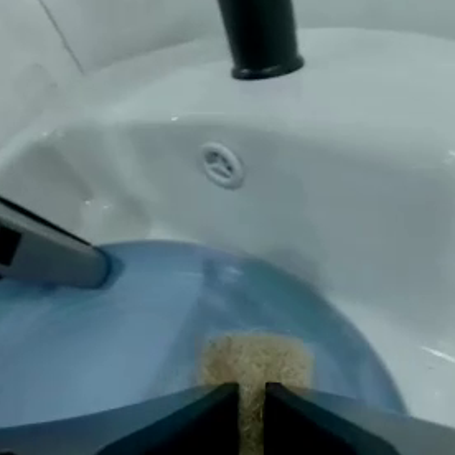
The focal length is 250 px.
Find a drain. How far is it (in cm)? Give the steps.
Location: (223, 165)
Edge pixels: (202, 146), (240, 184)
Span in the image = √((240 − 202)² + (184 − 146)²) = 54 px
Physical span ≈ 3.1 cm
Distance = focal length × physical span ÷ span in the image = 250 × 3.1 ÷ 54 = 14.4 cm
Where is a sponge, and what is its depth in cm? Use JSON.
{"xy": [262, 365], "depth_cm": 12.1}
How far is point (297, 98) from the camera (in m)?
0.11
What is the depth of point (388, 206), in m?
0.10
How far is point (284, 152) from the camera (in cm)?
11.1
